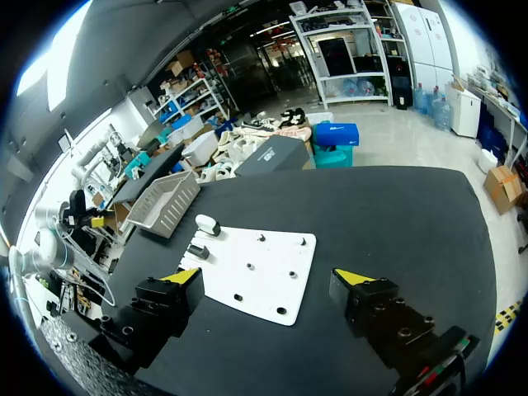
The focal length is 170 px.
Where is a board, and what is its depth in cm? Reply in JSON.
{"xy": [281, 247], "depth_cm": 30.0}
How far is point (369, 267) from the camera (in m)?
0.221
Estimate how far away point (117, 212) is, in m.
2.519
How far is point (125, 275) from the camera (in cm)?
45.0
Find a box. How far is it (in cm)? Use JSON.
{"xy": [166, 203], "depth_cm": 45.9}
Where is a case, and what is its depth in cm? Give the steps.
Pixel: (206, 224)
Endpoints: (195, 219), (220, 230)
Size in pixels = √((220 - 195)² + (230 - 219)²) = 27 px
Physical size ≈ 6.1 cm
Distance = focal length · physical size / size in pixels = 170 · 6.1 / 27 = 38.4 cm
